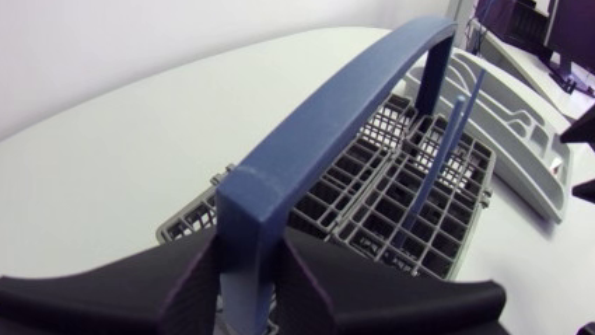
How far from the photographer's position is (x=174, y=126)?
15.59 inches

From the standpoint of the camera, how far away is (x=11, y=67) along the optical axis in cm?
29.4

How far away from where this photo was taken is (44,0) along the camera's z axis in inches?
11.01

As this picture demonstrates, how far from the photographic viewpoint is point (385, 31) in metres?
0.784

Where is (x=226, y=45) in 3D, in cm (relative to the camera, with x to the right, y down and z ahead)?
(-13.5, -24.0, 58.0)

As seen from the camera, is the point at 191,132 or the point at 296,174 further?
the point at 191,132

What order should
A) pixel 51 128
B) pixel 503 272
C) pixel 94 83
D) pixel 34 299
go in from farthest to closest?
1. pixel 94 83
2. pixel 51 128
3. pixel 503 272
4. pixel 34 299

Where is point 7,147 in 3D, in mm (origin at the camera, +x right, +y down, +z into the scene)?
(-411, -26, 314)

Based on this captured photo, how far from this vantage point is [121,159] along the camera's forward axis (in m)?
0.341

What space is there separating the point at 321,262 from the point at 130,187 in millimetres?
312

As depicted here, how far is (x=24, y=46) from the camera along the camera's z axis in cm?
29.4

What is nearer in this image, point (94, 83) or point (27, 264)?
point (27, 264)

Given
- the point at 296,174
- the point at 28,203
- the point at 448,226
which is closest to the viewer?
the point at 296,174

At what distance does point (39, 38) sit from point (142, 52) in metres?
0.179

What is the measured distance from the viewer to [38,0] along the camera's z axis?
273mm

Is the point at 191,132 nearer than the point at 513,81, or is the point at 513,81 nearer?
the point at 191,132

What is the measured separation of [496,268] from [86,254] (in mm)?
448

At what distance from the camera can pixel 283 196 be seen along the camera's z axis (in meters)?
0.078

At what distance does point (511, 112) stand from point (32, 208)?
0.805m

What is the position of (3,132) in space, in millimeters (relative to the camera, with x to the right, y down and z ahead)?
(-447, -53, 330)

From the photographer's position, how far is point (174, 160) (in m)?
0.354

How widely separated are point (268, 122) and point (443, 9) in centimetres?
127.9

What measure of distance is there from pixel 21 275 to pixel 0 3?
344 millimetres
